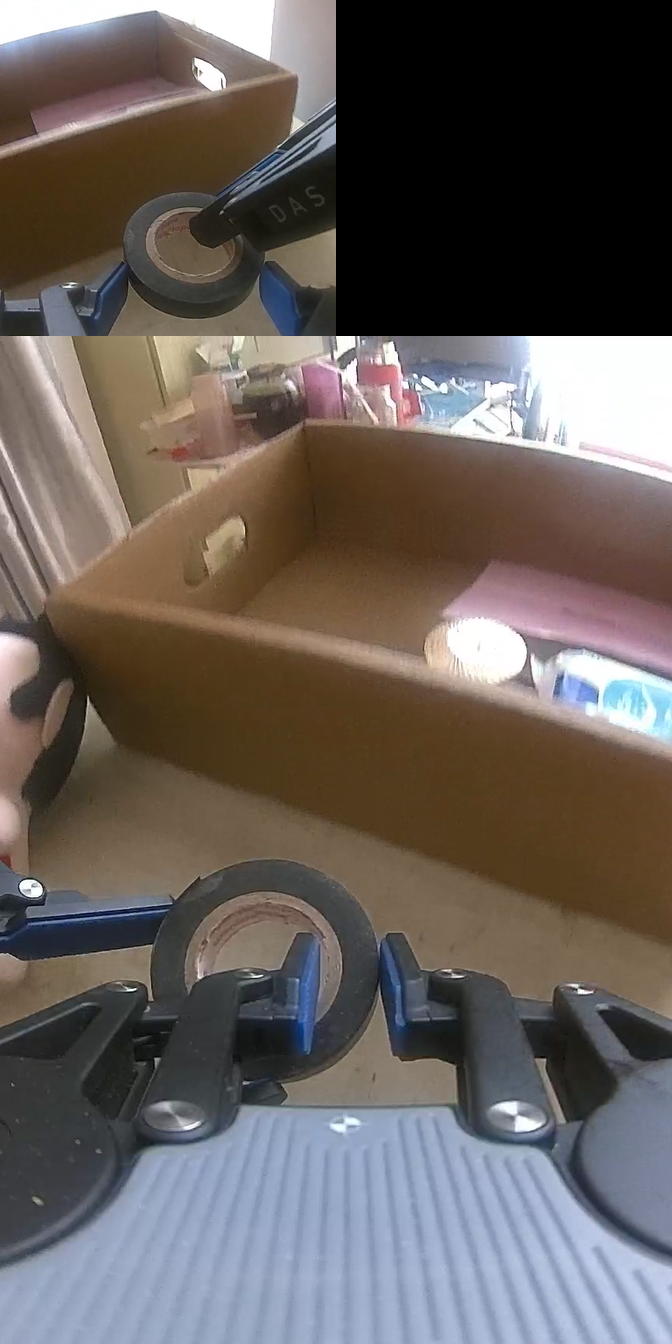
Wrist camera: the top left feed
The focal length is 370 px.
- does the camera sit more than 0.3 metres from the surface at 71,54
A) Yes
B) No
- A
- does the camera sit more than 0.4 metres from the surface at 5,202
A) No
B) Yes
- A
- does the camera sit more than 0.4 metres from the surface at 208,141
A) No
B) Yes
- A
- does the camera sit more than 0.1 metres from the surface at 252,334
A) No
B) Yes
- B
- does the camera sit more than 0.36 metres from the surface at 49,82
A) Yes
B) No
- A
- does the camera sit more than 0.6 metres from the surface at 280,108
A) No
B) Yes
- A
- How far from the camera would you say the surface at 78,186 is?
A) 0.224 metres
B) 0.103 metres
- A
- Distance, the surface at 78,186 to the surface at 208,141?
A) 0.062 metres
B) 0.091 metres
- B
